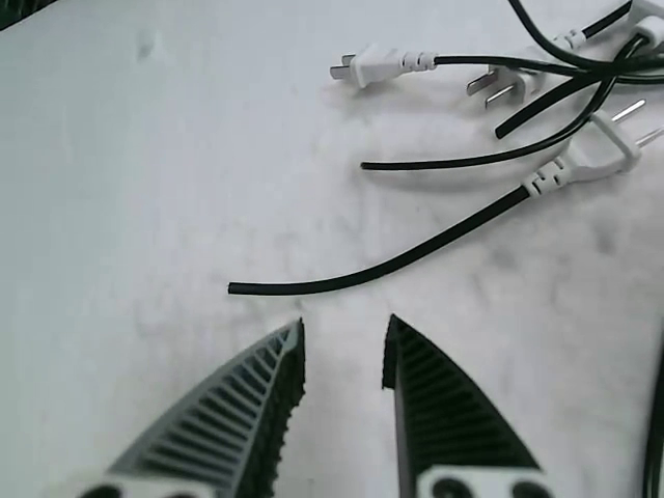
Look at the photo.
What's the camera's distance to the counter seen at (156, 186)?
26.1 centimeters
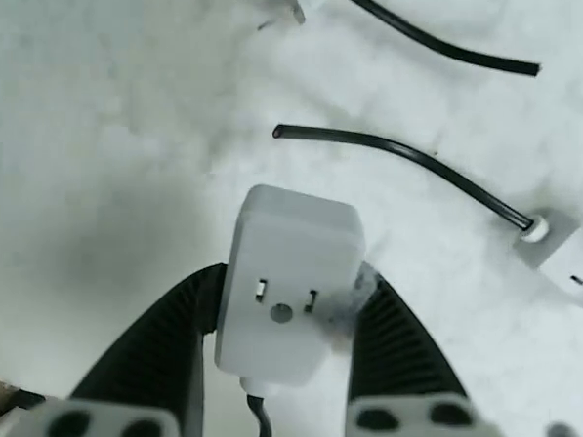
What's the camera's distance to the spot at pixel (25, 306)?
21.8 centimeters
